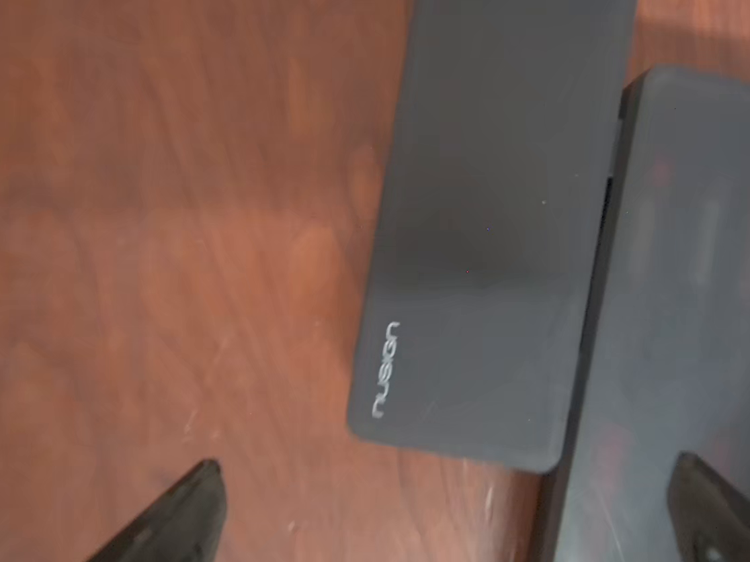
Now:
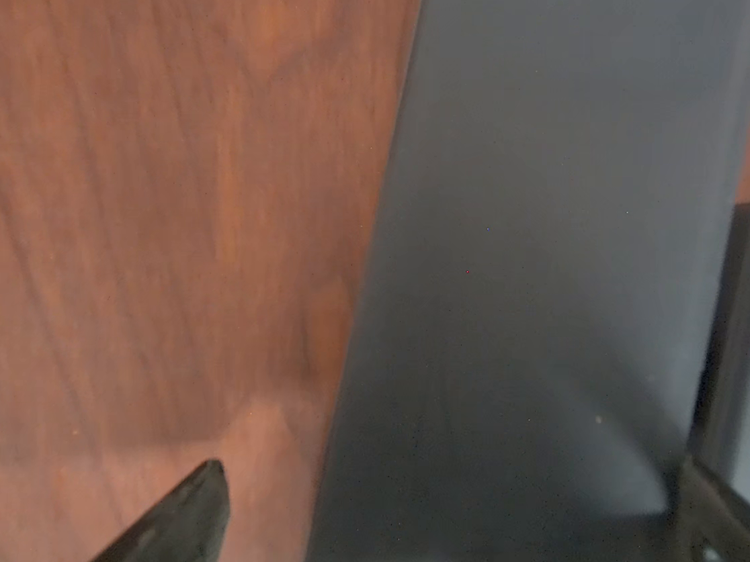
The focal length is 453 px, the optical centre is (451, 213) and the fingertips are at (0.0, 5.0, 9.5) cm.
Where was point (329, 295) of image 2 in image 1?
[363, 154]
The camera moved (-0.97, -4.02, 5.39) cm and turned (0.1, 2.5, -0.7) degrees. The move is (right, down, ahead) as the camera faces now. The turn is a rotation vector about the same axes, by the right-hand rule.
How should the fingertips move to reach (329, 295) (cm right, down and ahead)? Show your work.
In image 1: (363, 154)
Lens distortion: small
Corrected for the turn = (363, 154) rotated by (-0.1, -2.5, 0.7) degrees = (343, 153)
Parallax in y = 153 − 295 = -142 px
Pixels from centre = 153 − 213 = -60 px
Depth = (focal length × move down − pixels from centre × move ahead) / parallax = (453 × (-4.02) − (-60) × 5.39) / (-142) = (-1821.06 − (-323.4)) / (-142) = -1497.66 / (-142) = 10.5 cm
Right of the camera = (x − centre x) × depth / focal length = (329 − 451) × 10.5 / 453 = -2.8 cm
Down from the camera = (y − centre y) × depth / focal length = (295 − 213) × 10.5 / 453 = 1.9 cm
From the fingertips = (right, down, depth) − fingertips = (-2.8, 1.9, 10.5) − (0.0, 5.0, 9.5) = (-2.8, -3.1, 1.0) cm
Between the fingers? no
